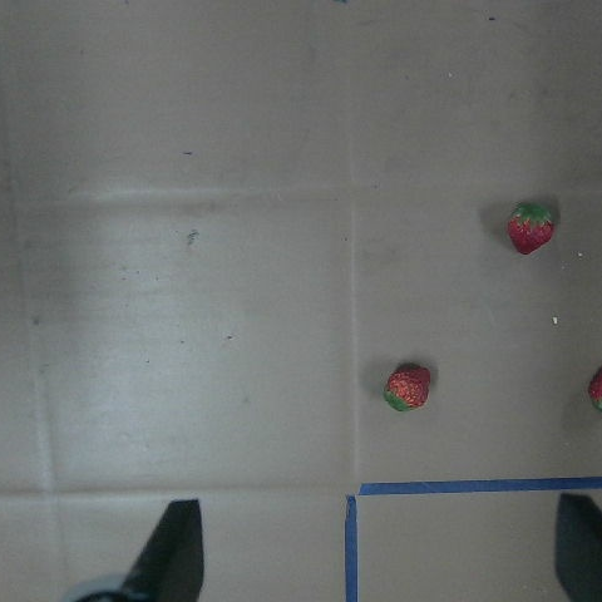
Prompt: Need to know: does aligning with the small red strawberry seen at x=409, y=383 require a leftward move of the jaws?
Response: No.

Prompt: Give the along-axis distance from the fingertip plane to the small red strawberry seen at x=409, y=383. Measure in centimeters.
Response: Roughly 25.2 cm ahead of the tips.

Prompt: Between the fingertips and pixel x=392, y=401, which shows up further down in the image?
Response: In the image, the fingertips appear further down.

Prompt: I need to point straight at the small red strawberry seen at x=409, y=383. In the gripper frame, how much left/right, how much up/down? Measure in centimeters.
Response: It's 4.0 cm to the right and 2.6 cm down in the gripper's frame.

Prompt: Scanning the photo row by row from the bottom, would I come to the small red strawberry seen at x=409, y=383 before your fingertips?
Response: No.

